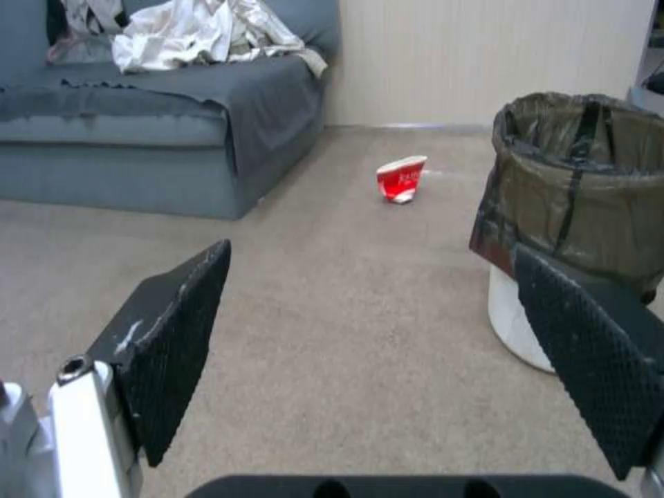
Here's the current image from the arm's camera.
Is the trash can at (573, 215) in front of pixel (198, 70), as seen from the camera? Yes.
camera to pixel (471, 416) distance pls
Use a full sentence. The range from the camera to pixel (471, 416) is 45.3 centimetres.
Range to pixel (351, 462)? Use a full sentence. The estimated depth of pixel (351, 462) from the camera is 41.8 centimetres.
What distance is pixel (75, 102) from the camera at? Use a full sentence. Pixel (75, 102) is at a depth of 94.8 centimetres.
